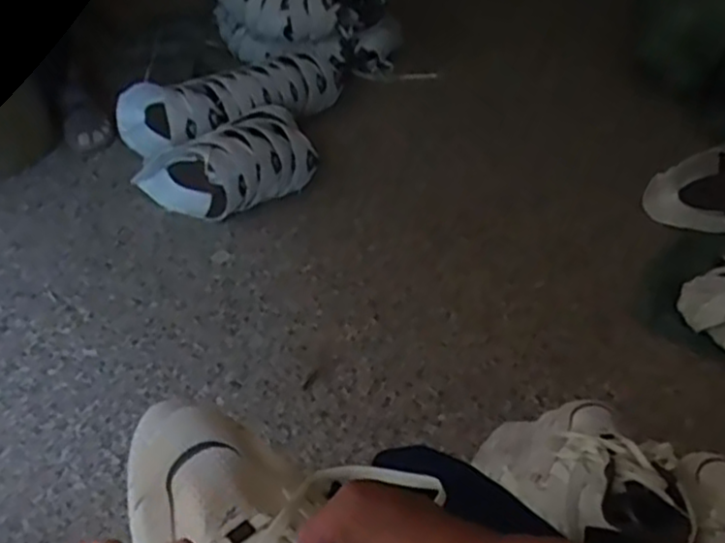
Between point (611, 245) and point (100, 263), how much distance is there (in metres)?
0.926

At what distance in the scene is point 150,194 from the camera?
4.640 feet

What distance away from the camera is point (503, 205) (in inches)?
56.68

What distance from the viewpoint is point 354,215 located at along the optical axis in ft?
4.496

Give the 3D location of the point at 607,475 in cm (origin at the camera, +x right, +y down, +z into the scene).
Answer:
(24.3, 20.3, 72.1)

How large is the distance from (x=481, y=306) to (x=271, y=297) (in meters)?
0.352

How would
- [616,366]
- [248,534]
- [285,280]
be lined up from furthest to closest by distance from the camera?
[285,280] > [616,366] > [248,534]

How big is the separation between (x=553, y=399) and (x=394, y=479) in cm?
66.7

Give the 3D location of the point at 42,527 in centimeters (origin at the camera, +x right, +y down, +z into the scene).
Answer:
(-39.6, 31.7, 89.7)

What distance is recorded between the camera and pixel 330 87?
1656 mm

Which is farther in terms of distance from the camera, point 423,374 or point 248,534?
point 423,374

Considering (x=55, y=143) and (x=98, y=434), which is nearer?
(x=98, y=434)

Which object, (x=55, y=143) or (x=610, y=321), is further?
(x=55, y=143)

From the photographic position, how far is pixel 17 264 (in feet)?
4.121

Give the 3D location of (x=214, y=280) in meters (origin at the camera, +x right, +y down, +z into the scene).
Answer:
(-0.253, 0.016, 1.243)

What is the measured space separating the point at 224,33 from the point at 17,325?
1.034 meters

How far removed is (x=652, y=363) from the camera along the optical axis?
1.121 m

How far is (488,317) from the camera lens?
1197 mm

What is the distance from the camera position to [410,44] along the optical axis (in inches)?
73.12

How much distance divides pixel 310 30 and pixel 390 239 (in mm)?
626

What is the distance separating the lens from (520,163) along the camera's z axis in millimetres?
1619

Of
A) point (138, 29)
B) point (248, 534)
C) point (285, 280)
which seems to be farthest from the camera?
point (138, 29)

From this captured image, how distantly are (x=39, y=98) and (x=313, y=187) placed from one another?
597 mm
